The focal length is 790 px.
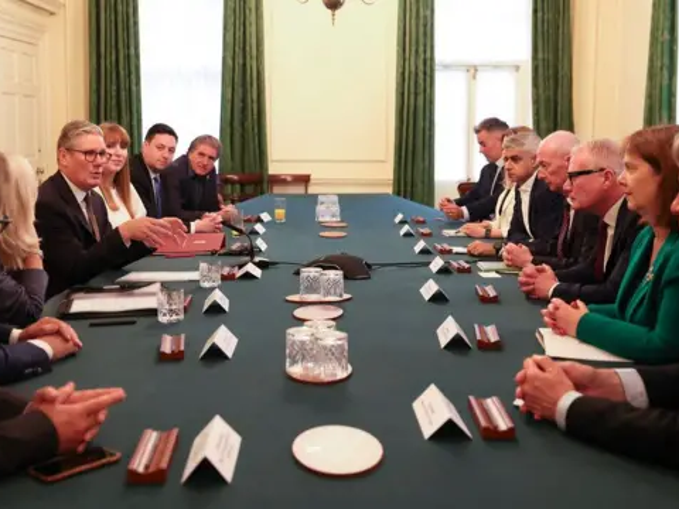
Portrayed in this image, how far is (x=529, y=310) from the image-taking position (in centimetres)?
241

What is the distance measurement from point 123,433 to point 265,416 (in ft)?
0.84

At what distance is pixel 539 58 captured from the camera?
793 centimetres

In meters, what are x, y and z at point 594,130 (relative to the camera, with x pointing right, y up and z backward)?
(2.50, 1.21, -7.77)

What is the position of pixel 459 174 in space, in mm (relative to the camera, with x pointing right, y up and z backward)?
(1276, 854, -8449)

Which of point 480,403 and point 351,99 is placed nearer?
point 480,403

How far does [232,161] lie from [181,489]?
7.15m

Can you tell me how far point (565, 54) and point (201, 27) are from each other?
3717mm

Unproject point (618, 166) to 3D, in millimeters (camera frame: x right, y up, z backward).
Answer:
(981, 311, -2793)

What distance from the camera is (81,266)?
2.95 meters

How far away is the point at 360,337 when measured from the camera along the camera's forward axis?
205 cm

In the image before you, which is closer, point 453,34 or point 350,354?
point 350,354

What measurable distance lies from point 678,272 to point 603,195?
119cm

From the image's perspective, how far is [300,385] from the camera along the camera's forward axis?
165 cm

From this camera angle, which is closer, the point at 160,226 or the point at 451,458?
the point at 451,458

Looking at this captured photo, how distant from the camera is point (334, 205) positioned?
519cm

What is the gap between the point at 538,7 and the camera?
7.90m

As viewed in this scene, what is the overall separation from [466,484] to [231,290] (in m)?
1.62

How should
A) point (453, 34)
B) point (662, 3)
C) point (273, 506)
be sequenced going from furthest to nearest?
1. point (453, 34)
2. point (662, 3)
3. point (273, 506)

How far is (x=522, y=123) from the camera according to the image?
825 cm

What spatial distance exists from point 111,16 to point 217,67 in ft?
3.80

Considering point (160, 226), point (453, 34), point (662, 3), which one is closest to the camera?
point (160, 226)

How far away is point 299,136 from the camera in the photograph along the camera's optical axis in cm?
836
